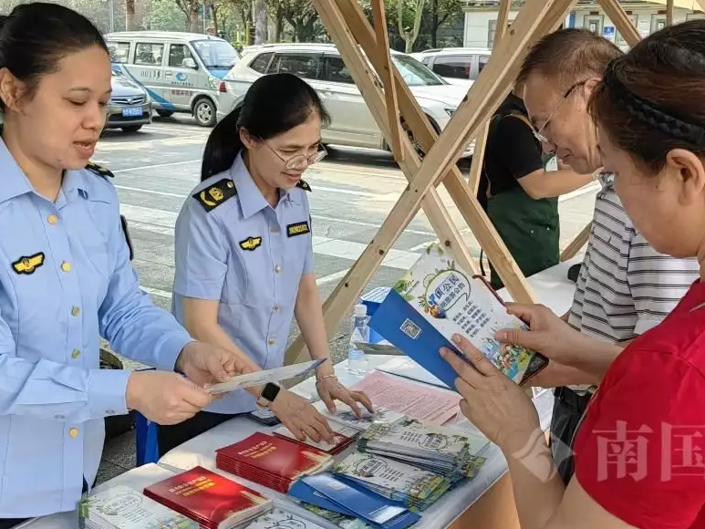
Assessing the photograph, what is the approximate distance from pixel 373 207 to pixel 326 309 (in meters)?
5.43

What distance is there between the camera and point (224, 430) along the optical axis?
1.84 meters

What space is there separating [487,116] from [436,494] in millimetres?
1615

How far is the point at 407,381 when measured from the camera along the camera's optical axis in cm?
216

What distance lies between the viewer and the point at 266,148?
1978 millimetres

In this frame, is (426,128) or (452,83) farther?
(452,83)

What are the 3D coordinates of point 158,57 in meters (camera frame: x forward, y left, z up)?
(15.05, 3.79, 4.05)

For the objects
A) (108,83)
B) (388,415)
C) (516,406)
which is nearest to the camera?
(516,406)

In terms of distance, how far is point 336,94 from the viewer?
1128cm

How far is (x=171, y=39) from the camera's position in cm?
1478

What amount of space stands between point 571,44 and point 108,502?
152cm

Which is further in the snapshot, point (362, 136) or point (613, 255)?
point (362, 136)

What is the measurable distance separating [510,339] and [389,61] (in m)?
1.82

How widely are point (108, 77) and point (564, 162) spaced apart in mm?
1278

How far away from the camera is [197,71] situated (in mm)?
14604

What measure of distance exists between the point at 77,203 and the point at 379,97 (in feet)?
5.86

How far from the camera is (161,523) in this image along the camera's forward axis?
1.29 meters

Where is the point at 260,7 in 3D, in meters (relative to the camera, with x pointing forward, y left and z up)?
(20.46, 2.44, 6.80)

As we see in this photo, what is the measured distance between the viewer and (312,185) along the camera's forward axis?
967 centimetres

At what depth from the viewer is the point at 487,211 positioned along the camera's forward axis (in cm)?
357

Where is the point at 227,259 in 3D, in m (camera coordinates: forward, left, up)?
(1.99, 0.32, 0.01)

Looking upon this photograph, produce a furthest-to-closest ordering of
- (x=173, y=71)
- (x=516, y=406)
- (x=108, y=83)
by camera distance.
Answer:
(x=173, y=71), (x=108, y=83), (x=516, y=406)
